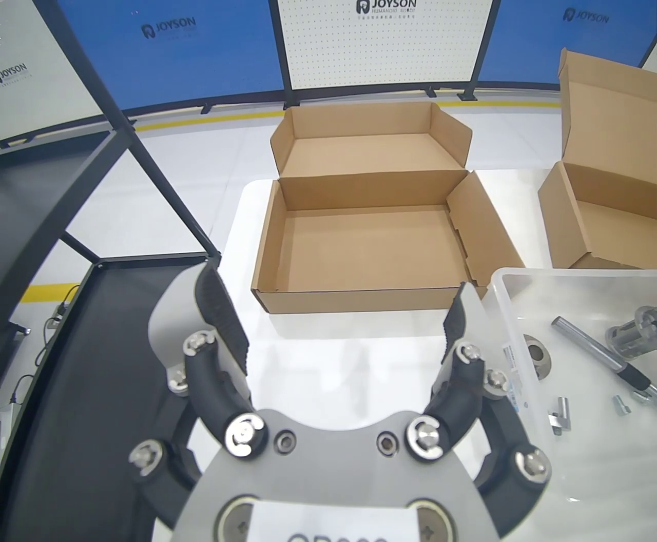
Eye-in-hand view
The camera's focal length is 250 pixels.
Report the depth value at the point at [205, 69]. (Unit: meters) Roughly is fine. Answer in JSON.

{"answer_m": 1.34}

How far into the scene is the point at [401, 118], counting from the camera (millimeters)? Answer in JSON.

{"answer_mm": 489}

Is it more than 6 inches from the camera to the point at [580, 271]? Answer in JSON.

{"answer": true}

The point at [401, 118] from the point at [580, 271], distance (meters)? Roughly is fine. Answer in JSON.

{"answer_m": 0.41}

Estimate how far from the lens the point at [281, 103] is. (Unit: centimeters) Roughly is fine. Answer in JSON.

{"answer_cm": 155}

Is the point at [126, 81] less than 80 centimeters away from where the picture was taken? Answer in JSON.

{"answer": false}

